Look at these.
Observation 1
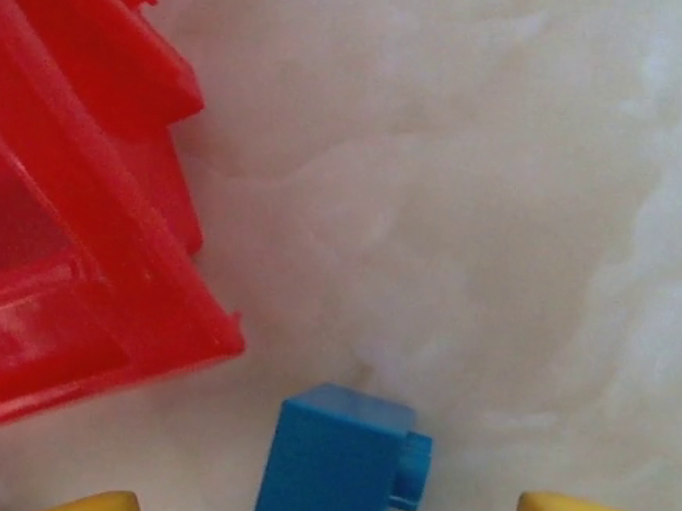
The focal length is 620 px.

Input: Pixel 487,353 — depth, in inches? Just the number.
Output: 5
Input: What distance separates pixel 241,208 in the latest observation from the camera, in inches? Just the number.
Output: 5
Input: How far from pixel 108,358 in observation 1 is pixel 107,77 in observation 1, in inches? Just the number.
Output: 2
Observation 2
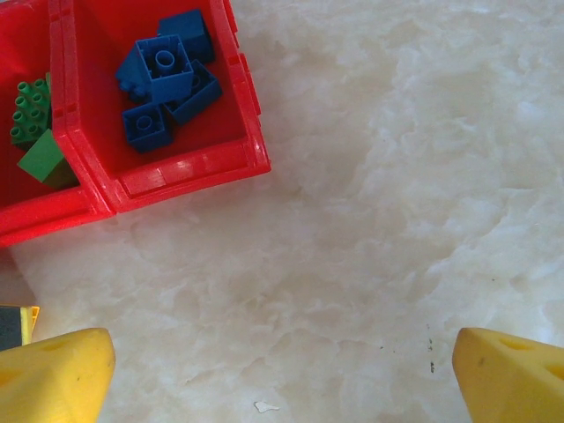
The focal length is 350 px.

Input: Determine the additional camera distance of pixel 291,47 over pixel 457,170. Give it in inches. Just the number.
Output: 2
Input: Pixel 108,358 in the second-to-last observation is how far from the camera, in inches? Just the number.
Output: 4
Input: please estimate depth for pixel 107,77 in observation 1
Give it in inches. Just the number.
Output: 4
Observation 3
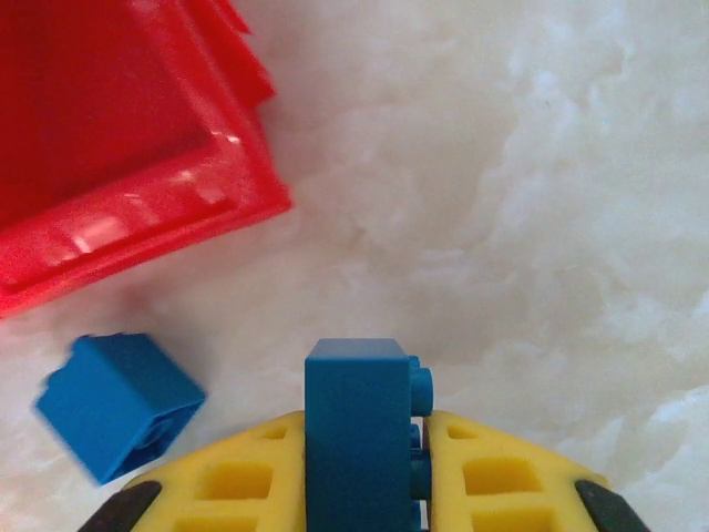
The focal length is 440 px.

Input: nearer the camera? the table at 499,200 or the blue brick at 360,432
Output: blue brick
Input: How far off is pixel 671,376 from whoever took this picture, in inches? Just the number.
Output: 5
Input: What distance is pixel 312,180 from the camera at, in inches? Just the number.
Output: 7
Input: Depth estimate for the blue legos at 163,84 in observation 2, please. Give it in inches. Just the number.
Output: 10
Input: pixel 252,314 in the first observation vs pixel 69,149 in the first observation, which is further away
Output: pixel 252,314 in the first observation
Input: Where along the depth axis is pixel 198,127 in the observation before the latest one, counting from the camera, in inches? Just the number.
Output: 12
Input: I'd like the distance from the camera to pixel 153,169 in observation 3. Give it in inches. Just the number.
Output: 5
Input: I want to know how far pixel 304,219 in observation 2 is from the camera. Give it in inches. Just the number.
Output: 11
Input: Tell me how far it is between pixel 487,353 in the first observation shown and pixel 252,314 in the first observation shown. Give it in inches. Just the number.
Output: 2
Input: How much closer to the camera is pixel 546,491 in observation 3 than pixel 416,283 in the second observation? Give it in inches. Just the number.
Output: 7
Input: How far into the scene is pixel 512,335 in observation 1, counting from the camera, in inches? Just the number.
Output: 5
